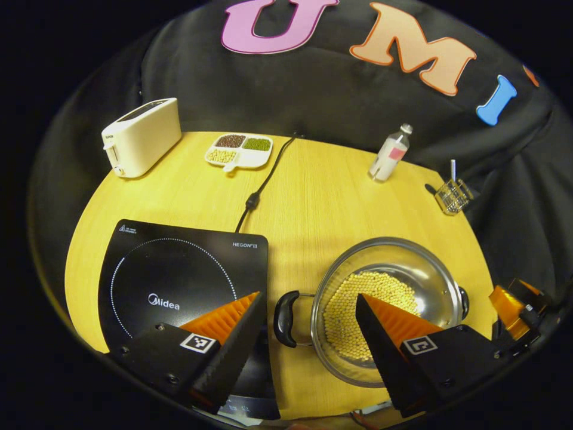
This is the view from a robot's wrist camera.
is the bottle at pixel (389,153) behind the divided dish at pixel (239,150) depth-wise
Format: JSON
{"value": false}
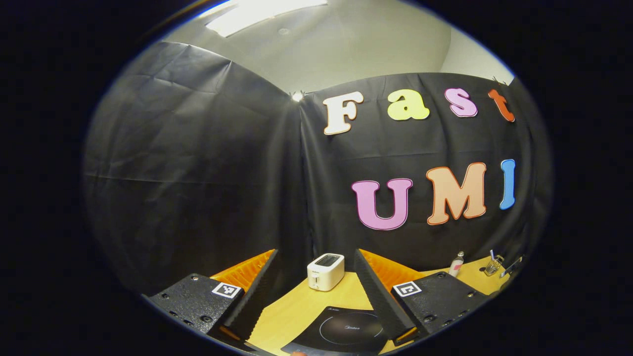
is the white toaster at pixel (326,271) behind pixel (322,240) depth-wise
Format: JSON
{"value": false}
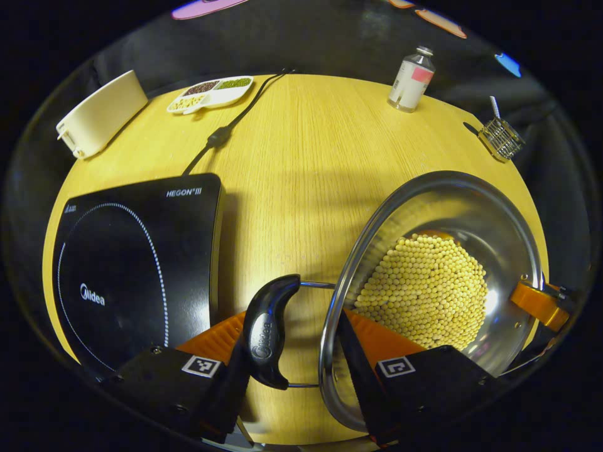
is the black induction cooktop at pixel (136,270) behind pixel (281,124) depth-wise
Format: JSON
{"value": false}
